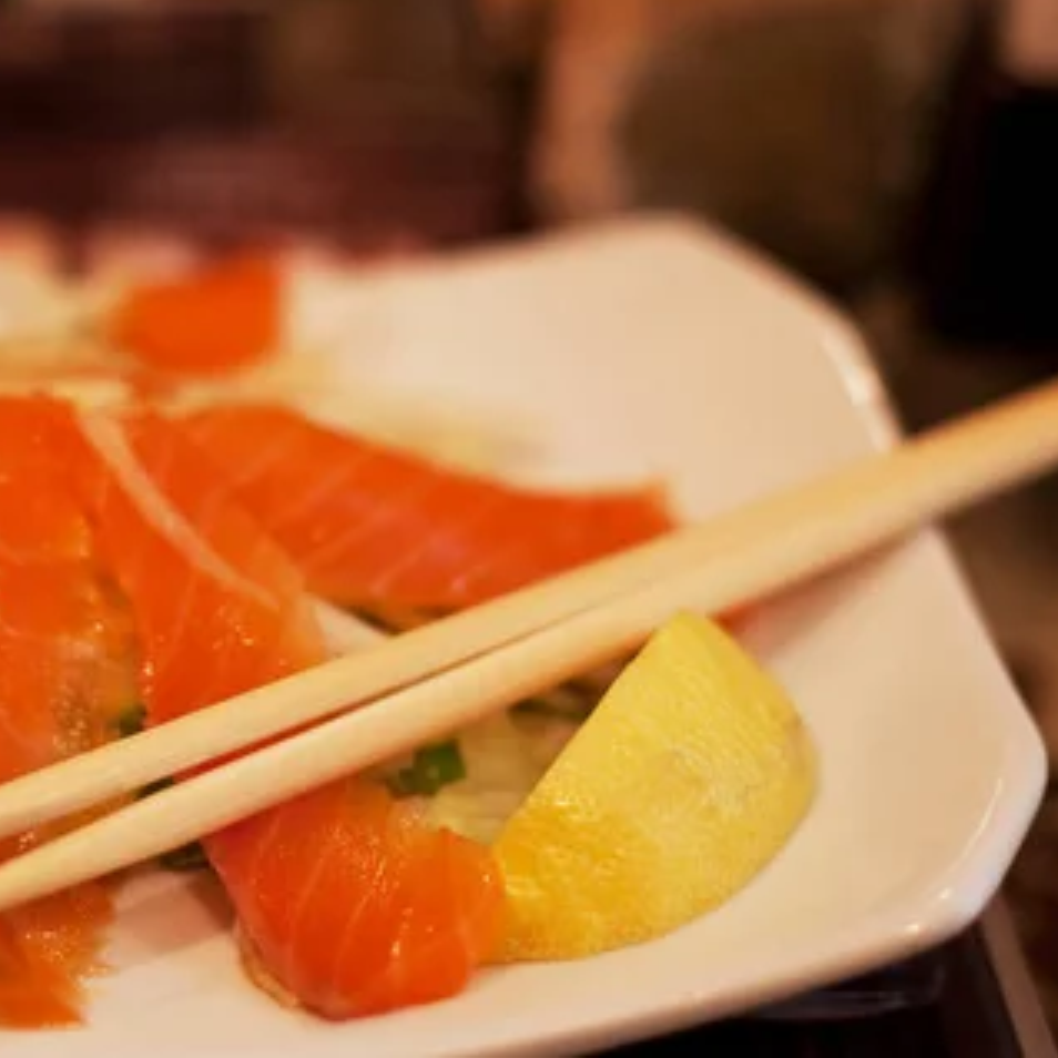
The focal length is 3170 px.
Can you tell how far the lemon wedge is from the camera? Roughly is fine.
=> about 346 mm
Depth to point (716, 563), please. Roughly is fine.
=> about 372 mm
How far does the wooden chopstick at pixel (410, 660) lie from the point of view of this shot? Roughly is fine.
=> about 353 mm
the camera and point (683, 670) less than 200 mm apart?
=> no
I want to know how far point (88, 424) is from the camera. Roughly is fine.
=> about 377 mm
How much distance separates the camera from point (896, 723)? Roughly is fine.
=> about 365 mm
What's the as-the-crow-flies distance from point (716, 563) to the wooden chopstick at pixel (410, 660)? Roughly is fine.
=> about 43 mm
